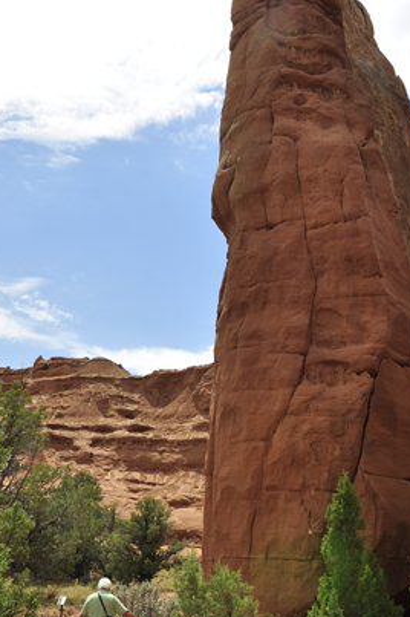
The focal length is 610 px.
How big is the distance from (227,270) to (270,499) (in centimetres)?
376

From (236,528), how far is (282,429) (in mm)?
1527

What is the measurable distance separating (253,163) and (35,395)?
36.0m

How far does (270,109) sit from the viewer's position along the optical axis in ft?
34.2

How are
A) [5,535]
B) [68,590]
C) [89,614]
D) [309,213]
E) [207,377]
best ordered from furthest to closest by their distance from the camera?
[207,377] → [68,590] → [309,213] → [89,614] → [5,535]

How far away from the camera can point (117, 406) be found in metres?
40.3

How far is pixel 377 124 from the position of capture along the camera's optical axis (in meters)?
11.0

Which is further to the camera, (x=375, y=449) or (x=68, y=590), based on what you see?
(x=68, y=590)

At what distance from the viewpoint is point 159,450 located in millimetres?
35256

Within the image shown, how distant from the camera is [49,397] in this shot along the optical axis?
42002 millimetres

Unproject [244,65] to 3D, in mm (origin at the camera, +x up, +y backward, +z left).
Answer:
(4625, -11224, -739)

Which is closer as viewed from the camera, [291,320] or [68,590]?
[291,320]

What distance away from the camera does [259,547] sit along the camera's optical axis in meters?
8.47

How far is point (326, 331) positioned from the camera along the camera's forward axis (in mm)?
8988

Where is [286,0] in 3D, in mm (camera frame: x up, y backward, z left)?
(5942, -11265, -1576)

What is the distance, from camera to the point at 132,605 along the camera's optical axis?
10496 mm

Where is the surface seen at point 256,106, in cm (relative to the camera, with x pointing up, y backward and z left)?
(359, -1054, -91)

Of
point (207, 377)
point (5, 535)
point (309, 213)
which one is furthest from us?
point (207, 377)

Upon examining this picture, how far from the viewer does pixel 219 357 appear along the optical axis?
393 inches

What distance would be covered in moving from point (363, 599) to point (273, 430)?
2541 millimetres

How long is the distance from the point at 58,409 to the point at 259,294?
108ft

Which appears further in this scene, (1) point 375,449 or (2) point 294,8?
(2) point 294,8

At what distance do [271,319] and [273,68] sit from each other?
4663 millimetres
